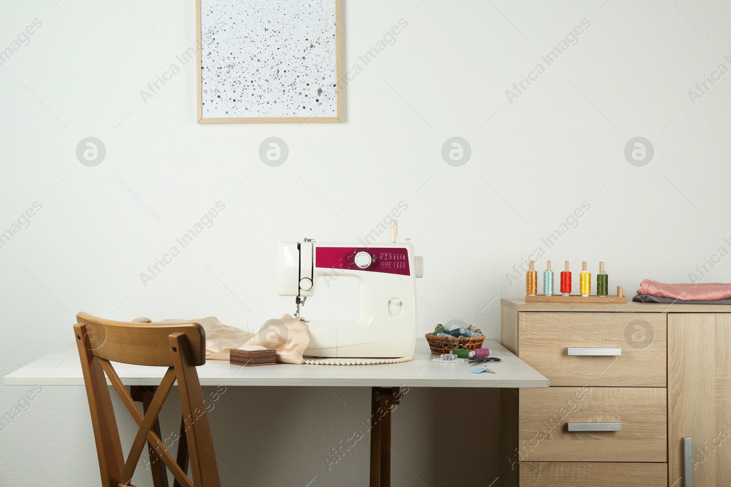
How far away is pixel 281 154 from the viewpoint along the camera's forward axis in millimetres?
2305

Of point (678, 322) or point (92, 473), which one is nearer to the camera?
point (678, 322)

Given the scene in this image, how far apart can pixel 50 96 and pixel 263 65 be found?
3.09 ft

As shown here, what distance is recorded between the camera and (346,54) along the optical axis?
2.30 m

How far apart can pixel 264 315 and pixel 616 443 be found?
142cm

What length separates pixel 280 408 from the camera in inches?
91.3

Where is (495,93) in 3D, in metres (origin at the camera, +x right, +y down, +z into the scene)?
(0.56, -0.65, 2.30)

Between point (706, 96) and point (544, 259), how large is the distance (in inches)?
39.4

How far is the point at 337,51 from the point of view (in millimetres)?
2283

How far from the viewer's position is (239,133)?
230cm

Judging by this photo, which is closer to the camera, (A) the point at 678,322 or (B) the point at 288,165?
(A) the point at 678,322

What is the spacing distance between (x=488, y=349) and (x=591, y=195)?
3.08ft

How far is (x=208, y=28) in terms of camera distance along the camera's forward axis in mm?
2297

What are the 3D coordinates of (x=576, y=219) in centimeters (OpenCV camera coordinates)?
(91, -10, 229)

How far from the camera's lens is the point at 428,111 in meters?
2.30

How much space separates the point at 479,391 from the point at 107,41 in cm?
222

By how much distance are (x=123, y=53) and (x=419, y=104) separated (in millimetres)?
1308

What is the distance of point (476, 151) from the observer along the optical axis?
2301mm

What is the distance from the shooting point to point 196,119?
231cm

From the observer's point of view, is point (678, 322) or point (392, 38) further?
point (392, 38)

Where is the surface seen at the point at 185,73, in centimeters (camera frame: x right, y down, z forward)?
(-78, -74, 231)
